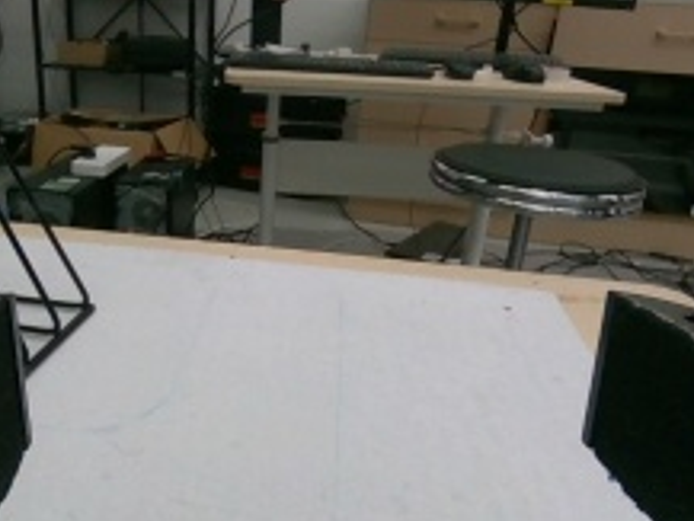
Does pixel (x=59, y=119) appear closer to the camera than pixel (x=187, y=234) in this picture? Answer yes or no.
No.
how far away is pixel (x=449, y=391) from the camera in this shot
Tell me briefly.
Close to 0.32 m.
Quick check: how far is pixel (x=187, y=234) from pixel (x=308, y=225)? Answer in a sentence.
It's about 0.76 m.
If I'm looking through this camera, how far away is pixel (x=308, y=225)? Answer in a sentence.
Pixel (x=308, y=225) sits about 2.63 m away.
